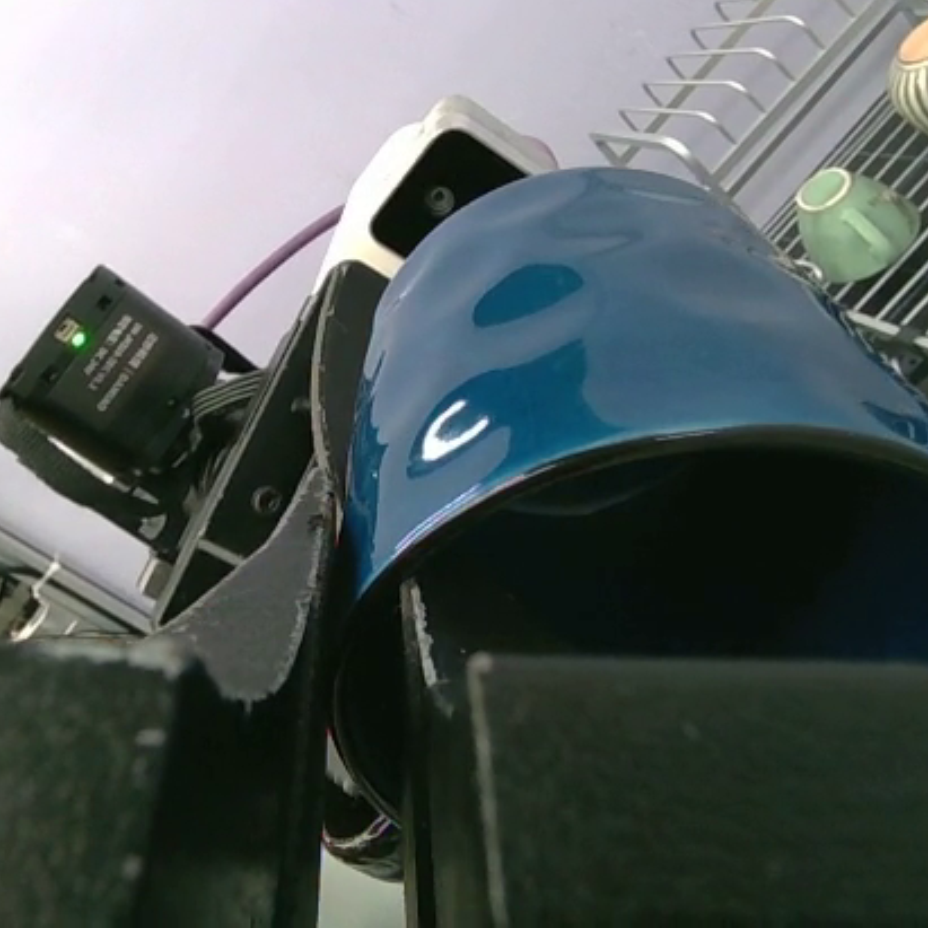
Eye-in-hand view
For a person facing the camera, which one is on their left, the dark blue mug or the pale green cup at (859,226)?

The pale green cup.

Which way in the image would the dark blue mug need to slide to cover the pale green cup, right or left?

Right.

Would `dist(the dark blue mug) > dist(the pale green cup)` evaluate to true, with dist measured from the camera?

No.

